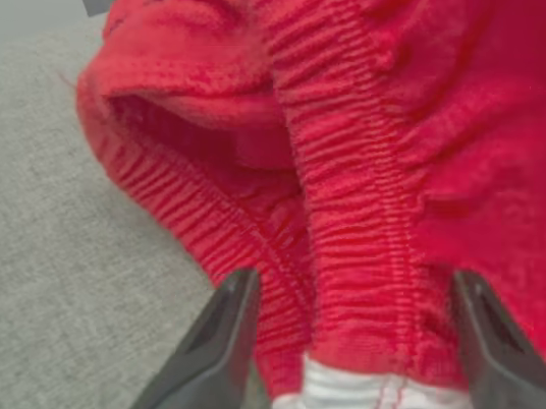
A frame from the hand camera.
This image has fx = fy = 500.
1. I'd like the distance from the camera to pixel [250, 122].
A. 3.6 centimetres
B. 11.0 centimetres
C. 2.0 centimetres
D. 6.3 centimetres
B.
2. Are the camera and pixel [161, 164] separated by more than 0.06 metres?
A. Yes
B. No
A.
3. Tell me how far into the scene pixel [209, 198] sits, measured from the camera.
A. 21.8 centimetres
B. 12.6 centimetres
B.
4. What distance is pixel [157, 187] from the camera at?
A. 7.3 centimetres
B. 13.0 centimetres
B.
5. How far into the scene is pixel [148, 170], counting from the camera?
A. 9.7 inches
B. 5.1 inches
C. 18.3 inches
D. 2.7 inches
B.
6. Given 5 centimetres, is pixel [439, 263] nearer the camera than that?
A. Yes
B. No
B.
